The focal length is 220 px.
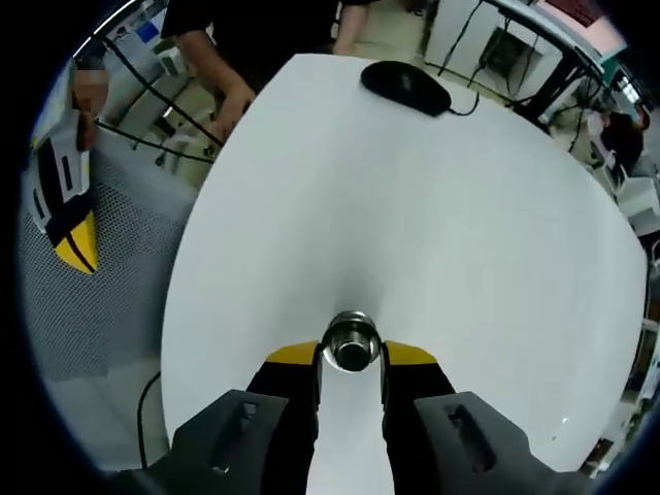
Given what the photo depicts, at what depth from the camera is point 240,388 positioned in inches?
6.28

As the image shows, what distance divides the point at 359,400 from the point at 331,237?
146mm

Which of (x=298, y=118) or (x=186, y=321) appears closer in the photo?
(x=186, y=321)

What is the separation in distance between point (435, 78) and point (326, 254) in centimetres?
29.8

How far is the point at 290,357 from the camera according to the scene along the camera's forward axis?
85 millimetres

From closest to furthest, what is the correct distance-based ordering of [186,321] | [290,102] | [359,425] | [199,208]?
[359,425], [186,321], [199,208], [290,102]

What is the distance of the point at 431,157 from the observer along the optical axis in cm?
19.8

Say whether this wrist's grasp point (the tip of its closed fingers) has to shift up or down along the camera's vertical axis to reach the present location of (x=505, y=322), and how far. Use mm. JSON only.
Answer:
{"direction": "down", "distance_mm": 19}

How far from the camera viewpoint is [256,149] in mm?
205

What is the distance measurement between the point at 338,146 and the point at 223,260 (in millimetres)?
157

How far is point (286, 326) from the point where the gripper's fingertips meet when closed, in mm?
73

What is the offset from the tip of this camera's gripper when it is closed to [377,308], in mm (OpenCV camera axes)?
(18, -6, 44)

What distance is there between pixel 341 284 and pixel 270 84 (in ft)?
0.922

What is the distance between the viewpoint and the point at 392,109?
21.1 centimetres

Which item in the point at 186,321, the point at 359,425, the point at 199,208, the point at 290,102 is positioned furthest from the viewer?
the point at 290,102

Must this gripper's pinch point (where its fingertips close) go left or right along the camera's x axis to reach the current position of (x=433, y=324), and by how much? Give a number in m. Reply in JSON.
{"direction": "right", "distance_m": 0.067}

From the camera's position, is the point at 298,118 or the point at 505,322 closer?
the point at 505,322

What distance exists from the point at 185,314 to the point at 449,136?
343 mm

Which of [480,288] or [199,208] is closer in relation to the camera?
[480,288]

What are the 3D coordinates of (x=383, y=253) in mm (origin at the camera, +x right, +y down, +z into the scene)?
(34, 4, 180)

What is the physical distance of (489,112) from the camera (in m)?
0.213

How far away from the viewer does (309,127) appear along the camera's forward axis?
0.208 m

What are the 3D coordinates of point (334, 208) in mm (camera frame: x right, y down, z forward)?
(-7, -34, 189)

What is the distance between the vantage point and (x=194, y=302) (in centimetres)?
17.6

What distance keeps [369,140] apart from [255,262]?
0.530 ft

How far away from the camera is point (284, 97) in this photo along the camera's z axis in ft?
0.722

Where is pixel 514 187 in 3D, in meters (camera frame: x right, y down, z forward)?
(0.202, -0.072, 0.191)
